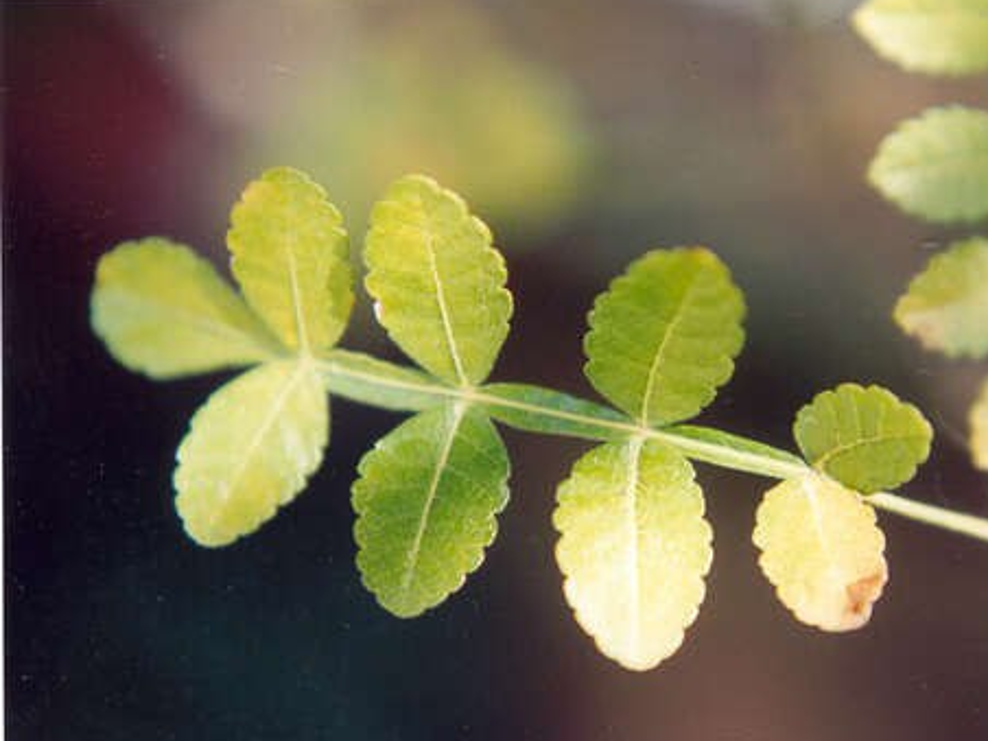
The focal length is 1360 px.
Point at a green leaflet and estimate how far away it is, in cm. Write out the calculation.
Location: (632, 549)
Opposite edges: (628, 442), (641, 669)
Apparent size = √((641 - 628)² + (669 - 442)²) = 227 px
Actual size ≈ 1.5 cm
Depth = focal length · actual size / apparent size = 1360 · 1.5 / 227 = 9.0 cm
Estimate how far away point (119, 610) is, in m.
0.126
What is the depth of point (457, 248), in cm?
9.2
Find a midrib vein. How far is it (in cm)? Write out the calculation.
Location: (632, 540)
Opposite edges: (630, 440), (634, 654)
Apparent size = √((634 - 630)² + (654 - 440)²) = 214 px
Actual size ≈ 1.5 cm
Depth = focal length · actual size / apparent size = 1360 · 1.5 / 214 = 9.5 cm
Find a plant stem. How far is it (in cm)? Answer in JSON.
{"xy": [685, 444], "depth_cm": 9.4}
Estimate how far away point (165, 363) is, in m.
0.100
